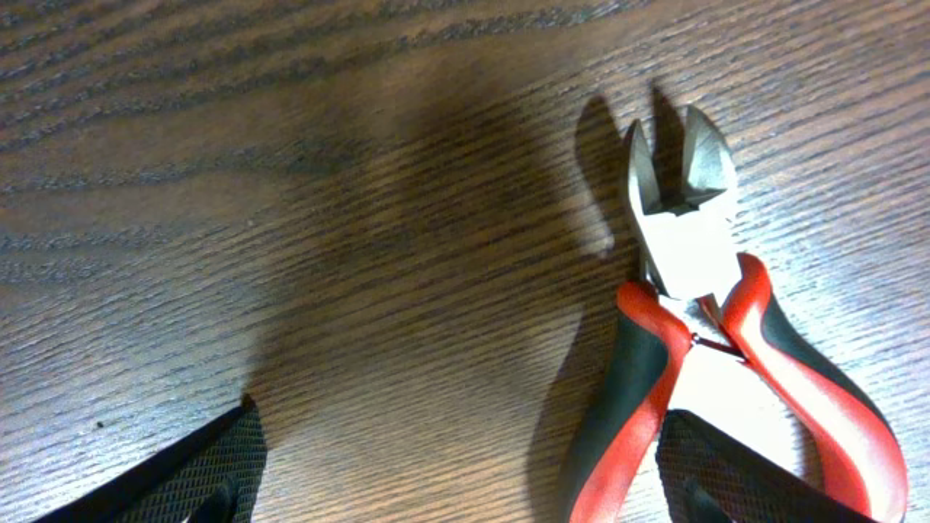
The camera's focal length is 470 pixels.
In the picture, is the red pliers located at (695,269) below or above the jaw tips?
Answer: Above.
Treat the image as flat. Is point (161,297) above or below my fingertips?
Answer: Above.
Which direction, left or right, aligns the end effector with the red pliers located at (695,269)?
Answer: Right.
